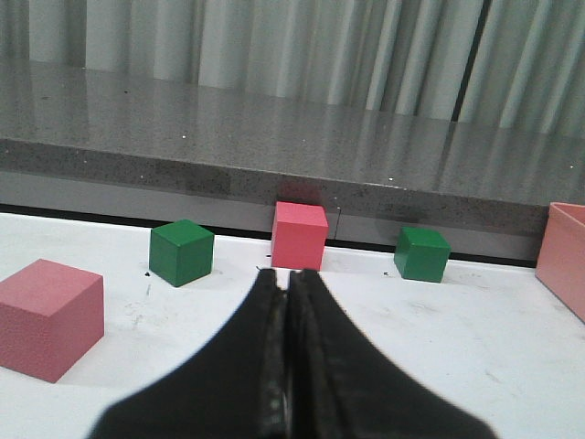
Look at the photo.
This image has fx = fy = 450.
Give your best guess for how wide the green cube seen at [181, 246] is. ~64 millimeters
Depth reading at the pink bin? ~551 millimeters
